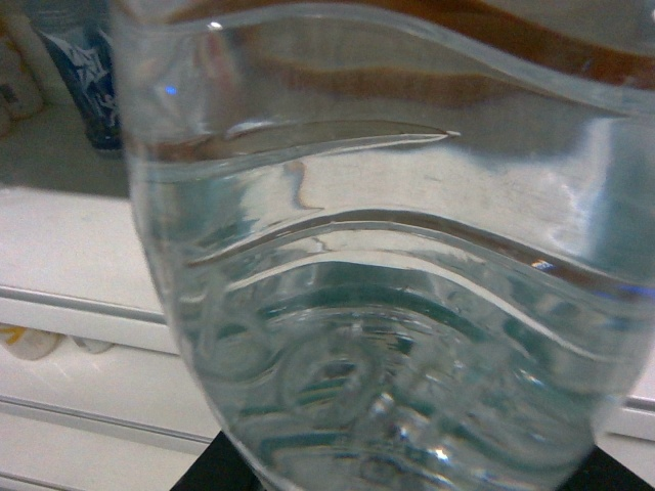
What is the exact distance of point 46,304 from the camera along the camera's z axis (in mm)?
348

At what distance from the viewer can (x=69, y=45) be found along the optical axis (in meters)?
0.415

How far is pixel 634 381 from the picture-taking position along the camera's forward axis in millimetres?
273

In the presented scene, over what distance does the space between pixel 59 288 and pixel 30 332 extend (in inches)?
13.40

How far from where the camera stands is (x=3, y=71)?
540mm

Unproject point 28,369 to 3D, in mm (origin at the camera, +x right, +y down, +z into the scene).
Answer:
(-479, 177, 630)

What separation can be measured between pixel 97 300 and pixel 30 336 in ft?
1.224

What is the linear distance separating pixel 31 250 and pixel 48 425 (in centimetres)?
36.5

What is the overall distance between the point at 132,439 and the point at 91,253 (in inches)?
13.22

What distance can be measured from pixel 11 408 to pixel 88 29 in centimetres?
55.0

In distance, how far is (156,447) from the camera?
1.868ft

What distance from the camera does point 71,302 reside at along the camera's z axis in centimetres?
34.2

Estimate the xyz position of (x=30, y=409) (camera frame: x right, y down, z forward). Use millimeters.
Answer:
(-452, 227, 600)

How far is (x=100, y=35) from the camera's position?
40.3 cm

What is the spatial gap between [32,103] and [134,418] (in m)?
0.474

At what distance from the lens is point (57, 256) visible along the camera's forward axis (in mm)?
378

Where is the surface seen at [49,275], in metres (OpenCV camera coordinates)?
(-0.255, 0.018, 0.361)

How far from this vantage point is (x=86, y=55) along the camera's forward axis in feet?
1.404
